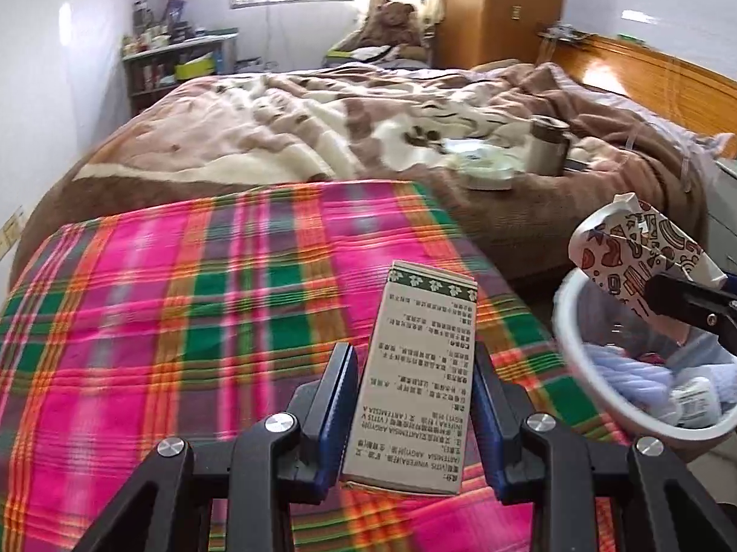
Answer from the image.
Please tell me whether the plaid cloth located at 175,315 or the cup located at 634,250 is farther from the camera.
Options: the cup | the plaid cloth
the plaid cloth
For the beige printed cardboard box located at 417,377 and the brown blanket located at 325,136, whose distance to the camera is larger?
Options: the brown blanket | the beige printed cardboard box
the brown blanket
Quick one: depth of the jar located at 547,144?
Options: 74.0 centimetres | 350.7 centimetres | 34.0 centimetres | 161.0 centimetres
74.0 centimetres
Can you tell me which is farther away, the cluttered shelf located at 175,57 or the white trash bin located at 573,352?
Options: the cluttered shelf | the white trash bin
the cluttered shelf
